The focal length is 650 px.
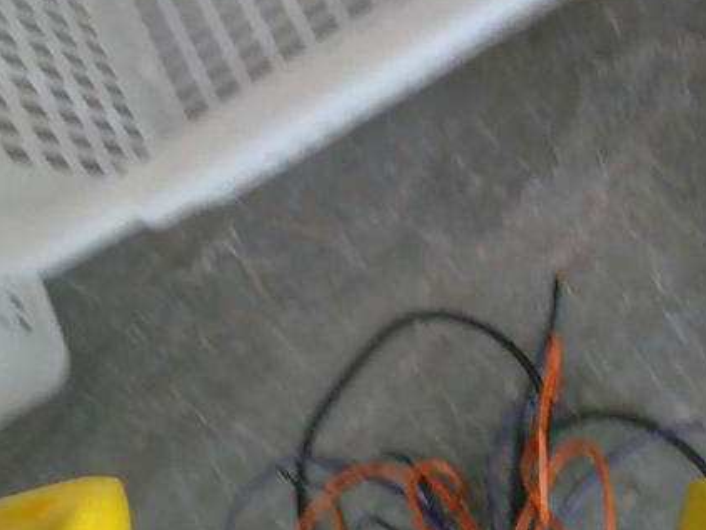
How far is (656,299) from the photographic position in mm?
219

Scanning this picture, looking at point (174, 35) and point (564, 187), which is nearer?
point (564, 187)

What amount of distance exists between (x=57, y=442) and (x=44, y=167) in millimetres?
129

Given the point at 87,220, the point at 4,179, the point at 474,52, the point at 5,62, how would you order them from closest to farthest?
the point at 87,220
the point at 4,179
the point at 5,62
the point at 474,52

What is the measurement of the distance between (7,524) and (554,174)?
0.668 feet

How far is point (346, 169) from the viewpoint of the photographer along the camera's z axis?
259 millimetres

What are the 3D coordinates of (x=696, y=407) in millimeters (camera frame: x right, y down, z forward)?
(116, 48, 212)

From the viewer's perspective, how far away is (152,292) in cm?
27.7

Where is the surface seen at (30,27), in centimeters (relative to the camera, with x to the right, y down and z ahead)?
(-11.8, -8.7, 24.7)

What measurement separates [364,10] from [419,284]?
111mm

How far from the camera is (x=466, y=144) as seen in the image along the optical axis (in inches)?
9.69

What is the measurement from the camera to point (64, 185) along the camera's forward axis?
21.4 cm

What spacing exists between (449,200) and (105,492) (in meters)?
0.18

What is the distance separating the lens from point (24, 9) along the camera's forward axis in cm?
25.0

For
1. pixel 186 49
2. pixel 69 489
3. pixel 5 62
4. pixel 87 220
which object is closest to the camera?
pixel 69 489

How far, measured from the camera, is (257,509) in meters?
0.25

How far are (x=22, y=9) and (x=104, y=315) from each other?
4.81 inches

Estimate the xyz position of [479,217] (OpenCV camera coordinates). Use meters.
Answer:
(0.048, -0.018, 0.241)

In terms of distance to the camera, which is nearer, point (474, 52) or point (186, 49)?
point (474, 52)

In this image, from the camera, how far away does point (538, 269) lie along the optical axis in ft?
0.76

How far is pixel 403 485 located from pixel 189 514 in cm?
8.7

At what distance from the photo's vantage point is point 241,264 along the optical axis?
26.7 centimetres

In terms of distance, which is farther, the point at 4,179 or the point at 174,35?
the point at 174,35
